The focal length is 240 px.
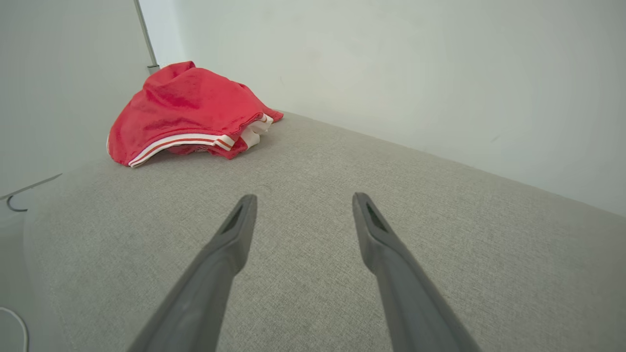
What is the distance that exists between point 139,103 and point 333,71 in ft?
1.500

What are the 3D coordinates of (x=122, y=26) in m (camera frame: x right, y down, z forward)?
(-0.677, -0.594, 0.809)

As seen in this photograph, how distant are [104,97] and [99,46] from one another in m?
0.172

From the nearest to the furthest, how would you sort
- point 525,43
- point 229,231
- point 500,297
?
point 229,231 < point 500,297 < point 525,43

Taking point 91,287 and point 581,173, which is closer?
point 91,287

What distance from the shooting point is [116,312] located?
7.71 inches

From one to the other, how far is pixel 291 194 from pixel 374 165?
4.99 inches

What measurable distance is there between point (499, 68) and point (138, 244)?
614 millimetres

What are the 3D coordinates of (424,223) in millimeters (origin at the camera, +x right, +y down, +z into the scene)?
(111, 29, 238)

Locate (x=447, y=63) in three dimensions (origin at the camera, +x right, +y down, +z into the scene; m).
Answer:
(0.264, -0.259, 0.464)

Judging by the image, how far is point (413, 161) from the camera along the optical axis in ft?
1.106

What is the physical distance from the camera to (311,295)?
18.8 centimetres

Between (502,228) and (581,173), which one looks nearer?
(502,228)

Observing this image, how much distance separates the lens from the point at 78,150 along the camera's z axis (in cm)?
86.8

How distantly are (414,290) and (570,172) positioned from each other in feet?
1.869

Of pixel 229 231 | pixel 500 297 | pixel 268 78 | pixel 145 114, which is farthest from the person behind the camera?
pixel 268 78

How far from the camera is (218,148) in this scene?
344mm

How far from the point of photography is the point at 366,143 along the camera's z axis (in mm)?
384

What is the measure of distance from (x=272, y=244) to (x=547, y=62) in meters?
0.523

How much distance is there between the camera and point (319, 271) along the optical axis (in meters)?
0.203

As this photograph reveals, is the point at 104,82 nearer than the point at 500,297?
No

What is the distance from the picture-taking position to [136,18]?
2.725ft

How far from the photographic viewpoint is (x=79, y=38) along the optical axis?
0.742 m
